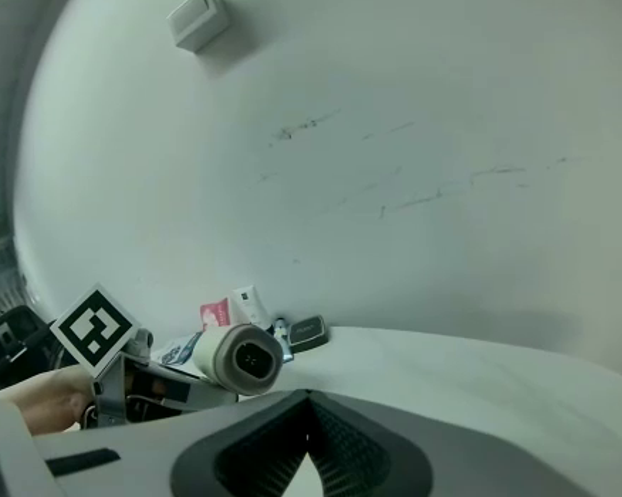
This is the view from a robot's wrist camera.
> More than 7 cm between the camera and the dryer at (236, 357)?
yes
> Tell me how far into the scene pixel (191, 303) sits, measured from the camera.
Roughly 0.479 m.
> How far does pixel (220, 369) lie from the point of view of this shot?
It's roughly 0.158 m from the lens.
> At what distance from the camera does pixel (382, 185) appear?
0.293 m, roughly.
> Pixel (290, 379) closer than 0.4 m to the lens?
yes
